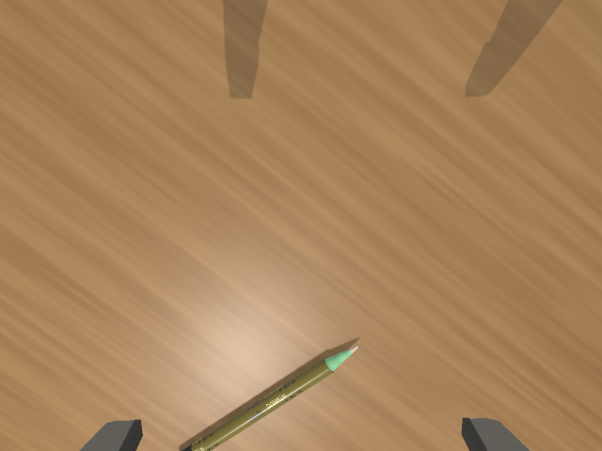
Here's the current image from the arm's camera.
Tell me if pixel 451,378 is farther away than pixel 455,117. Return JSON. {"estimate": true}
Say the depth of the pen @ 270,402. Use cm. No need to be exact. Return JSON. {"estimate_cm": 23}
What distance separates pixel 1,324 from the camera (cm)? No need to be exact. Return JSON. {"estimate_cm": 23}
Quick sanity check: pixel 157,274 more than 30 centimetres out from the camera? Return JSON. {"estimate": false}
What's the distance from my viewpoint to pixel 280,260 (cm)? No need to be exact. Return JSON. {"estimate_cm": 22}
What's the range from the camera to pixel 24,215 (cm)? No need to be exact. Return JSON. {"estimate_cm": 22}
